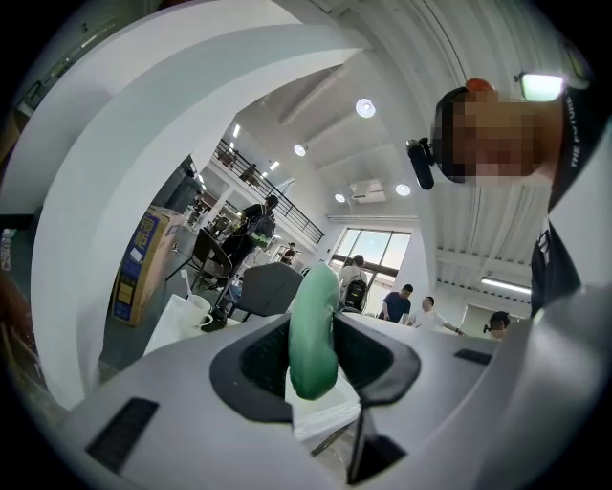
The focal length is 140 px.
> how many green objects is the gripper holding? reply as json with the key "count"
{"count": 1}
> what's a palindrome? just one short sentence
it's a word or phrase that reads the same forwards and backwards.
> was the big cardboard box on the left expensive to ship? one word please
unknown
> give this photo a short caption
wrist view inside a busy, bright hall
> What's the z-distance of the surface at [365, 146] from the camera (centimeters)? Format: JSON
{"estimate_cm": 433}
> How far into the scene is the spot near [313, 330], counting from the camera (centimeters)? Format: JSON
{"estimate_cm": 8}
